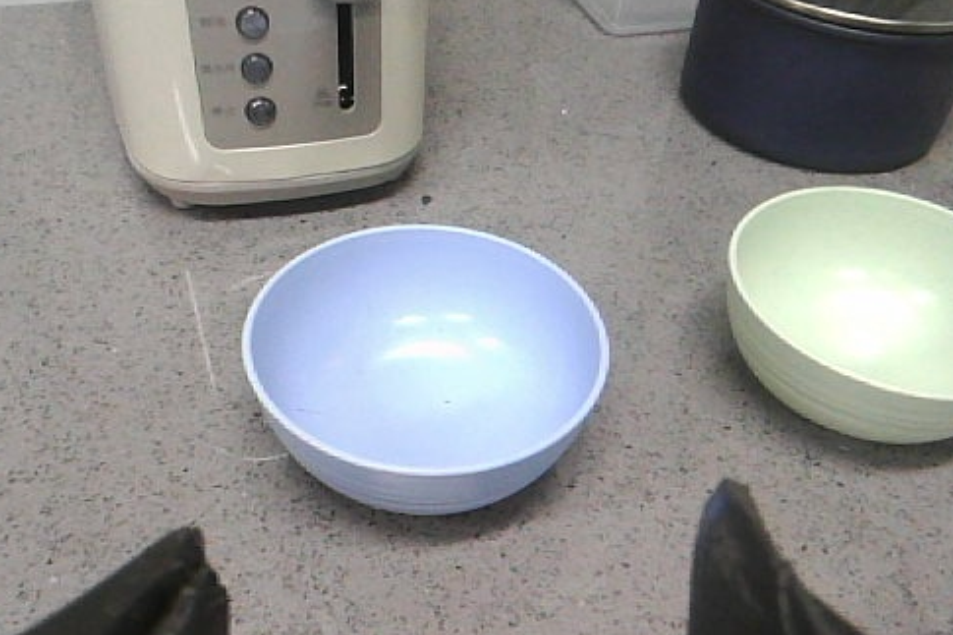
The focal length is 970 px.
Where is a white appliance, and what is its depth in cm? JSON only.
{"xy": [266, 79], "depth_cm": 43.3}
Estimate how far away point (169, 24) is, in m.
0.407
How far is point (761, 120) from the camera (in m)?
0.550
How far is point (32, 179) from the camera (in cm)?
49.9
